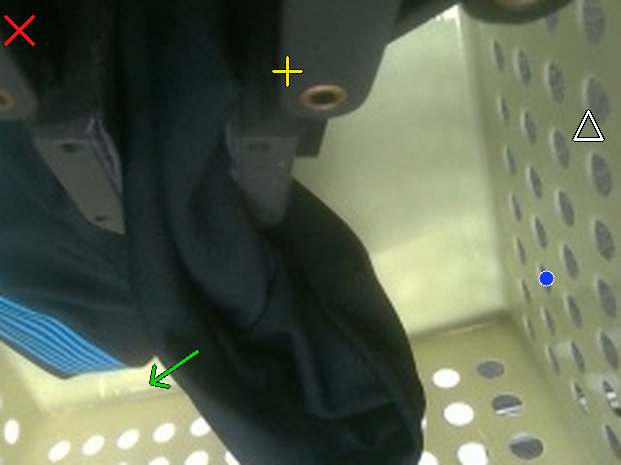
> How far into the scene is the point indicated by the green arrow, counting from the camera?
222 millimetres
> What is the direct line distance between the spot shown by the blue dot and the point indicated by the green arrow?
149 millimetres
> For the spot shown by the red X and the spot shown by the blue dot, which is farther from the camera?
The spot shown by the blue dot
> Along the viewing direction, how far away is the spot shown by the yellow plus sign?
66 millimetres
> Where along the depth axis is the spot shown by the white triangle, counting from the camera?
116 millimetres
